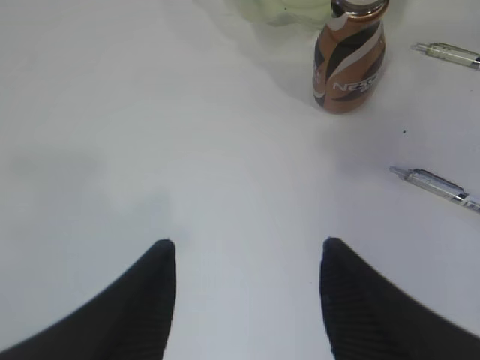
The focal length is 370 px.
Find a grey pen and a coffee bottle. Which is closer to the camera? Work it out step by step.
Grey pen: at (421, 178), depth ≈ 33.6 cm
Coffee bottle: at (350, 44), depth ≈ 27.0 cm
Depths: 27.0 < 33.6
Answer: coffee bottle
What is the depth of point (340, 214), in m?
0.345
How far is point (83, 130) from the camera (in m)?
0.412
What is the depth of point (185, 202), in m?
0.371
